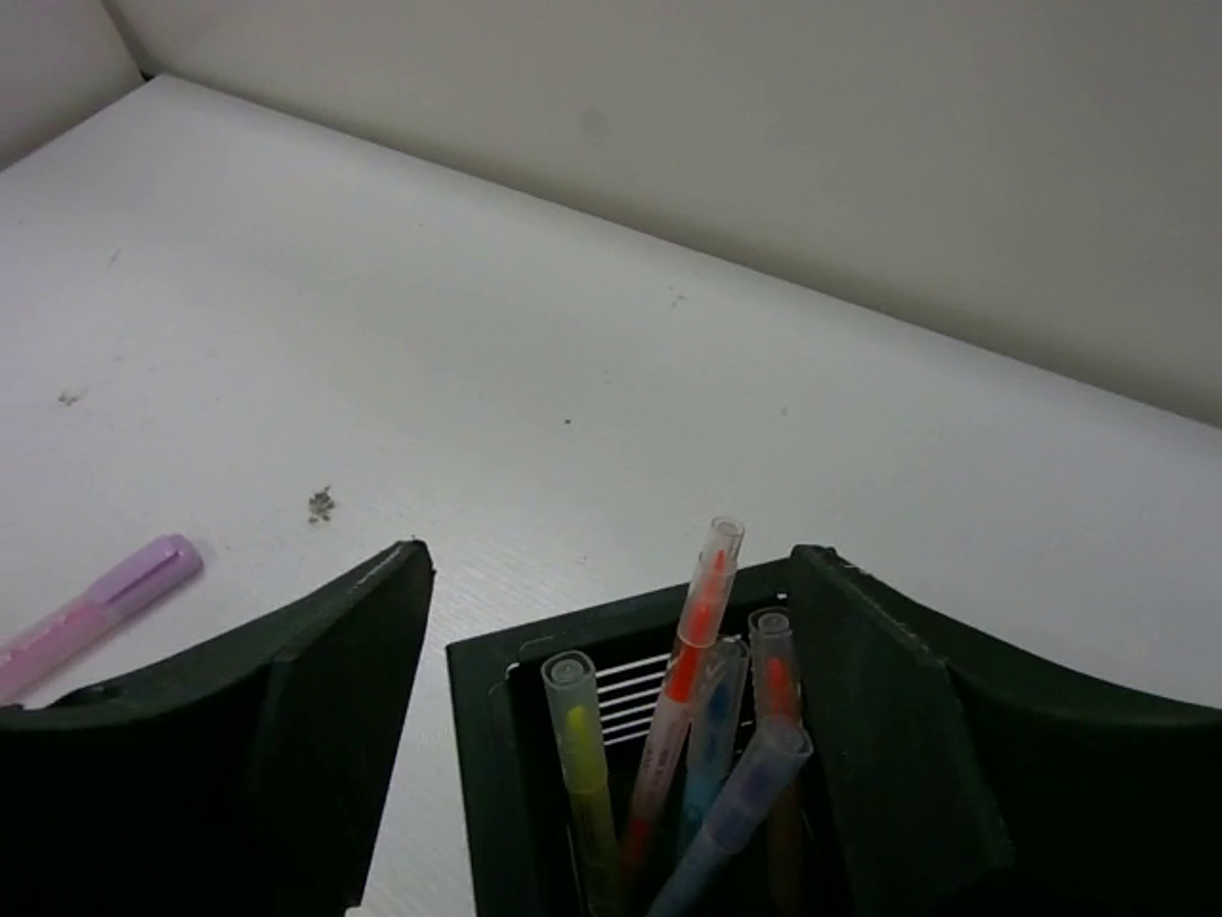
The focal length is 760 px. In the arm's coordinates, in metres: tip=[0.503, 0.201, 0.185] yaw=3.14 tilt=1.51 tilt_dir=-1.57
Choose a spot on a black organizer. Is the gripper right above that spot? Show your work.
Black organizer: at (487, 765)
Where the gripper would land: (625, 685)
Offset right in the image ≈ -0.032 m
Offset up in the image ≈ -0.025 m
Image right, in the arm's axes = (cos(yaw), sin(yaw)) = (cos(3.14), sin(3.14)) = (-1.000, 0.002)
Image up, in the arm's axes = (-sin(yaw), cos(yaw)) = (-0.002, -1.000)
Move = offset right × image right + offset up × image up = -0.032 × (-1.000, 0.002) + (-0.025) × (-0.002, -1.000) = (0.032, 0.025) m
New position = tip + move = (0.503, 0.201) + (0.032, 0.025) = (0.535, 0.226) m
Distance to move = √(0.032² + 0.025²) = 0.041 m
Lined up (within 0.02 m)? 0.041 ≥ 0.02, so no
